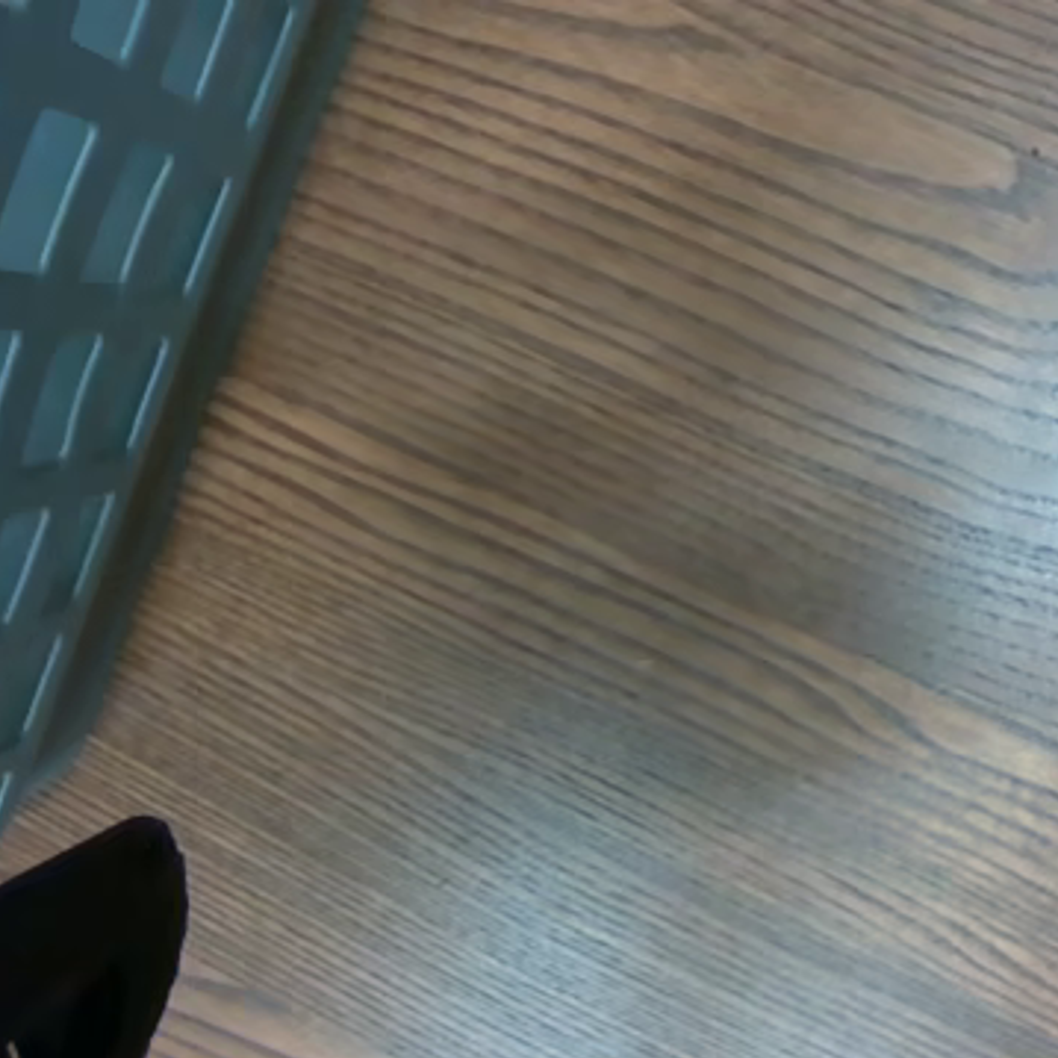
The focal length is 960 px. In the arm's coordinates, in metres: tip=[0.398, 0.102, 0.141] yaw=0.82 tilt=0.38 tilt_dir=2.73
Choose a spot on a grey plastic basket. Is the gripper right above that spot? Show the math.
Grey plastic basket: pixel (10, 160)
Going straight down, the gripper lands at: (746, 610)
Error right in the image ~ -0.107 m
Error up in the image ~ 0.084 m
Image right, in the arm's axes = (cos(yaw), sin(yaw)) = (cos(0.82), sin(0.82)) = (0.682, 0.731)
Image up, in the arm's axes = (-sin(yaw), cos(yaw)) = (-0.731, 0.682)
Move = error right * image right + error up * image up = -0.107 * (0.682, 0.731) + 0.084 * (-0.731, 0.682) = (-0.134, -0.021) m
Goal = tip + move = (0.398, 0.102) + (-0.134, -0.021) = (0.264, 0.081) m
Length of the move = sqrt((-0.134)**2 + (-0.021)**2) = 0.136 m
Lined up (within 0.02 m)? 0.136 >= 0.02, so no
